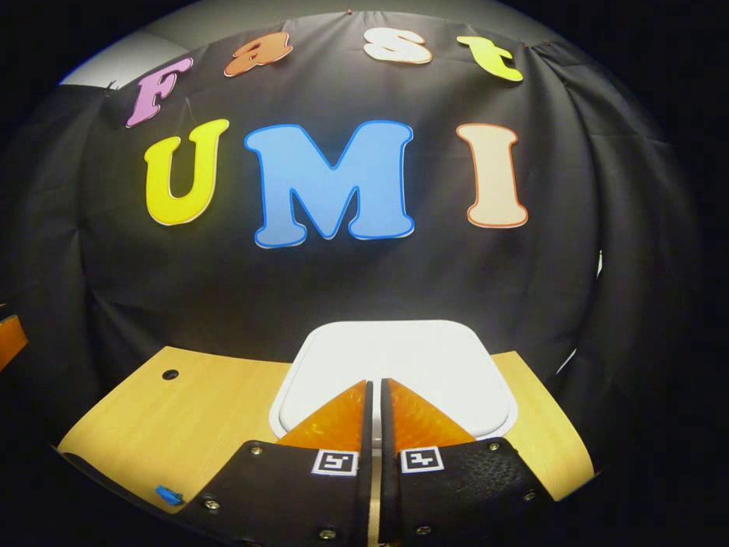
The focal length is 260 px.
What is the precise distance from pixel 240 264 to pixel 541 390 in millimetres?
798

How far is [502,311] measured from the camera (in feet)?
1.85

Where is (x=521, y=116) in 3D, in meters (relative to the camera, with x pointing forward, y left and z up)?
(0.407, -0.386, 0.451)

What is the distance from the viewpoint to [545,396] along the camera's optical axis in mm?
413

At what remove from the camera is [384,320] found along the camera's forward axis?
559mm

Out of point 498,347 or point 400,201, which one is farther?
point 498,347

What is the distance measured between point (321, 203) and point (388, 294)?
259 mm

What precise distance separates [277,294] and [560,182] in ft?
2.52

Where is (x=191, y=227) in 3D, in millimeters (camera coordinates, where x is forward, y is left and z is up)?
(474, 409, 124)

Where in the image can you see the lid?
(393,365)

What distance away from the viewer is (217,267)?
19.96 inches

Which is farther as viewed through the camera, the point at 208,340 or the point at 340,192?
the point at 208,340

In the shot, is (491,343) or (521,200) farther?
(491,343)

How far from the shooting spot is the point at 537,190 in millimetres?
466

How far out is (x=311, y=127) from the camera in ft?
1.40

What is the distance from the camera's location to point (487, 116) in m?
0.42

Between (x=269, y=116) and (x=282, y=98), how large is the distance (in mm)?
59

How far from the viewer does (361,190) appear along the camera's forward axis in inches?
18.40
